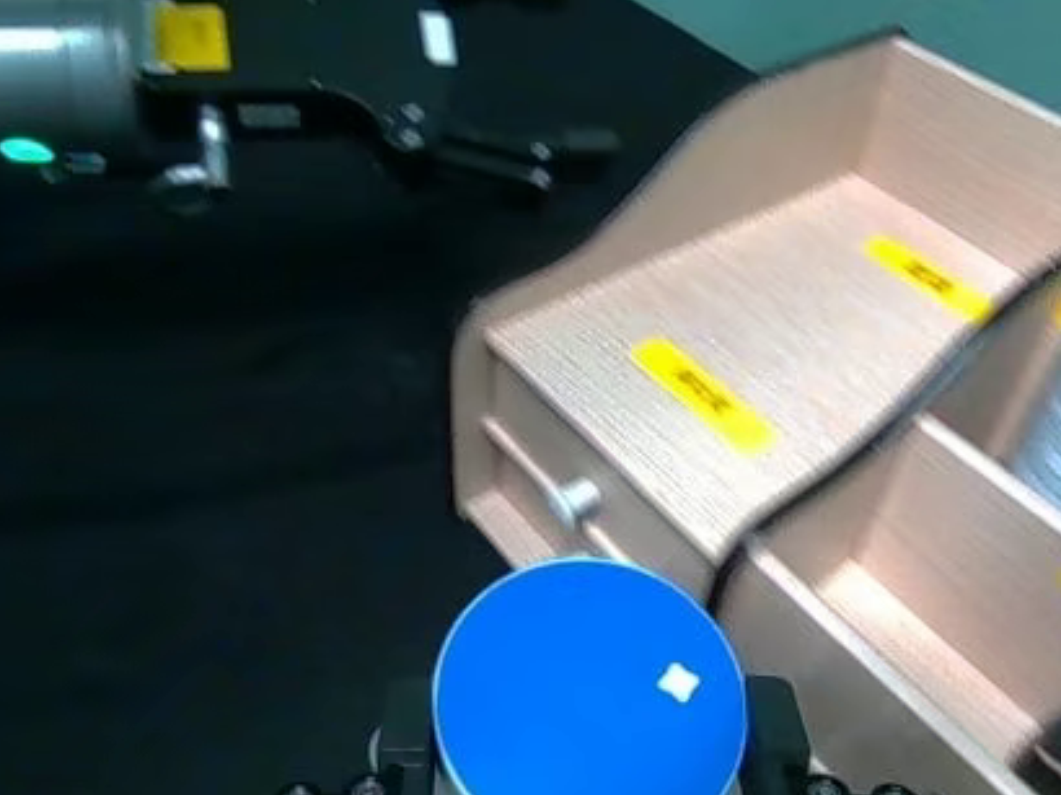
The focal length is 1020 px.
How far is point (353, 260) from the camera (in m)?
0.469
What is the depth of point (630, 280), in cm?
33.2
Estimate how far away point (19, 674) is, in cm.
31.2
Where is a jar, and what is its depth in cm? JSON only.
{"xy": [588, 731], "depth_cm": 15.5}
